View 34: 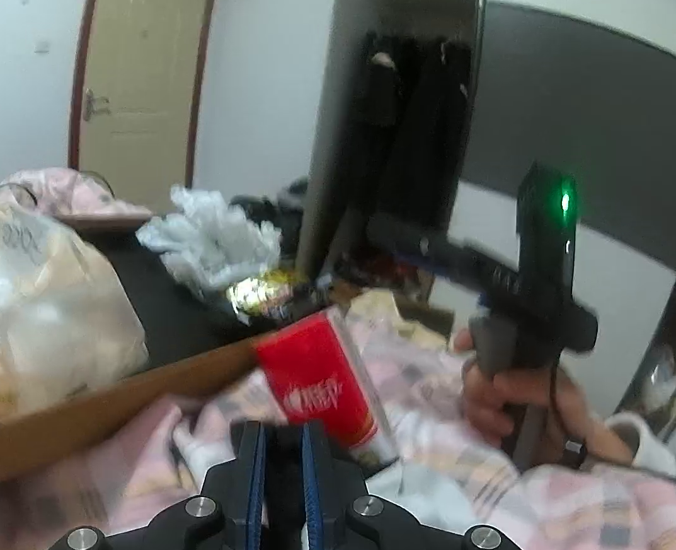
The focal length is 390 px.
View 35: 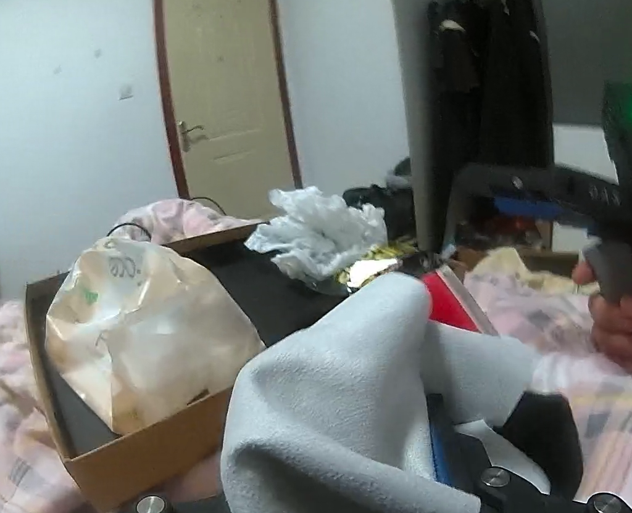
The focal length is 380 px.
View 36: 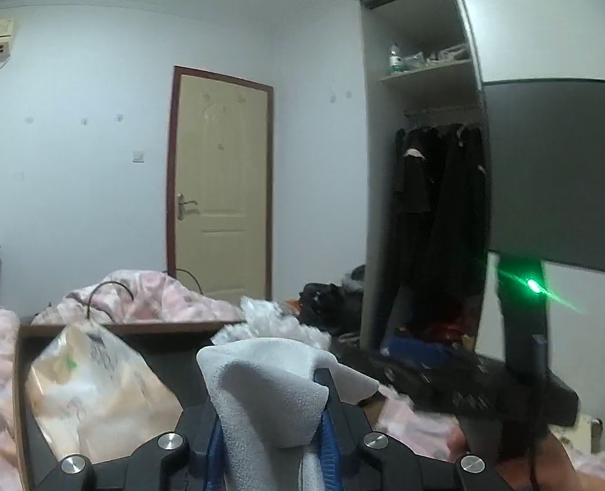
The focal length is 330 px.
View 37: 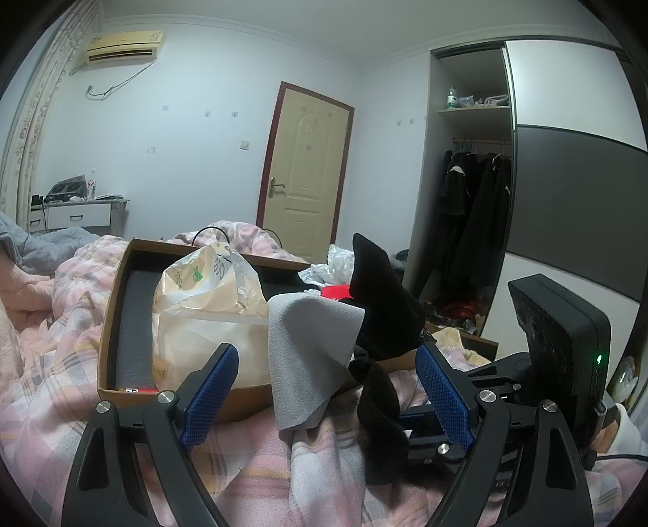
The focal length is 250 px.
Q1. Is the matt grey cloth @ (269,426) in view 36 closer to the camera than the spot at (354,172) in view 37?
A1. Yes.

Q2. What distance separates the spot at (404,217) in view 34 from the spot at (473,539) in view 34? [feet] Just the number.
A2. 4.3

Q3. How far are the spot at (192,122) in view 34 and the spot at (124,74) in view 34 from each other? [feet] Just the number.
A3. 2.1

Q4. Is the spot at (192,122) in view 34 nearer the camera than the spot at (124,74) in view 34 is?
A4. No.

